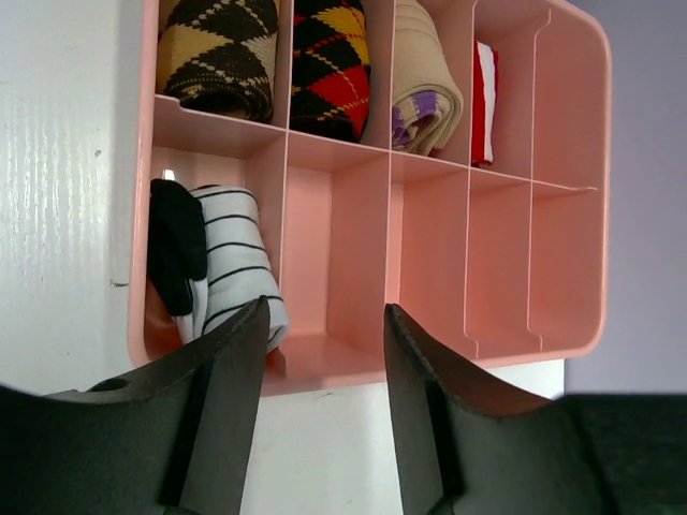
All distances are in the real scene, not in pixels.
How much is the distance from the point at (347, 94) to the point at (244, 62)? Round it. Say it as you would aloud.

Six centimetres

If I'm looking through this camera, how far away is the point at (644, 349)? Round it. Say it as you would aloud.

Thirty-five centimetres

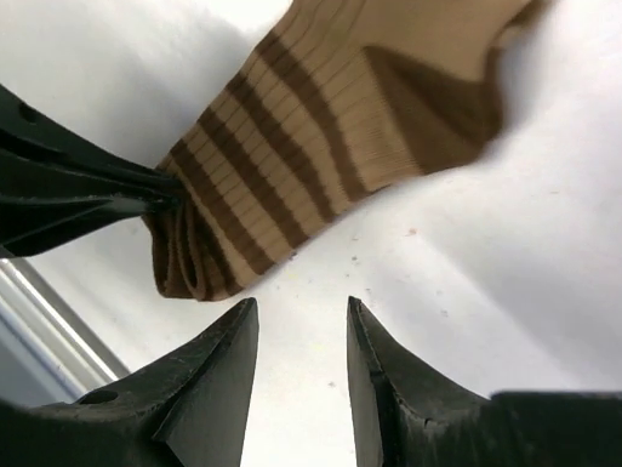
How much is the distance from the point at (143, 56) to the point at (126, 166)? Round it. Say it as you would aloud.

Six centimetres

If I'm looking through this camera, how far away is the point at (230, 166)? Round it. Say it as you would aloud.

Twenty-three centimetres

